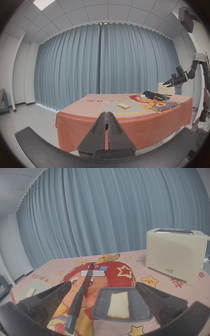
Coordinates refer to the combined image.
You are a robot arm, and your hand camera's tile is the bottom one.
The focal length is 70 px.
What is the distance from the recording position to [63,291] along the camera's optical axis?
2.74 inches

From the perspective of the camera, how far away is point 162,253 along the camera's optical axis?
0.192 m

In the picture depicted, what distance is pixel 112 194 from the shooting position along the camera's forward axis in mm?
722

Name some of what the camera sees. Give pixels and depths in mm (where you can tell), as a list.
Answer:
- knife [79, 300]
- grey tray [98, 305]: 168 mm
- cream toaster [176, 254]

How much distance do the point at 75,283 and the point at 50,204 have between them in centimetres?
151.8

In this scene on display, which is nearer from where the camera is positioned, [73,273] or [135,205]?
[73,273]

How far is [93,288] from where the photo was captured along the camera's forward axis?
0.785 ft

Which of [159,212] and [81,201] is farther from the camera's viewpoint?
[81,201]

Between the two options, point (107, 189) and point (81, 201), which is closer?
point (107, 189)

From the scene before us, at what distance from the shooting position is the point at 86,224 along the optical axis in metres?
0.956

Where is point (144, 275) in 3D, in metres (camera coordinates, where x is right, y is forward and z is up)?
(0.158, 0.243, -0.093)

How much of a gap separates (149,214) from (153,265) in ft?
2.848

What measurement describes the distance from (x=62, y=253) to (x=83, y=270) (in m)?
1.184

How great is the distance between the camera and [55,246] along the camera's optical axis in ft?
4.151

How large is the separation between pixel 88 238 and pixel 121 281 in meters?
0.906

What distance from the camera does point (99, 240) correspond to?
1013mm

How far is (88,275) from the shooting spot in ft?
0.835

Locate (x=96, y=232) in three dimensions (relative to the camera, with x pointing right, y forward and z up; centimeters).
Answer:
(-12.9, 98.0, 29.0)
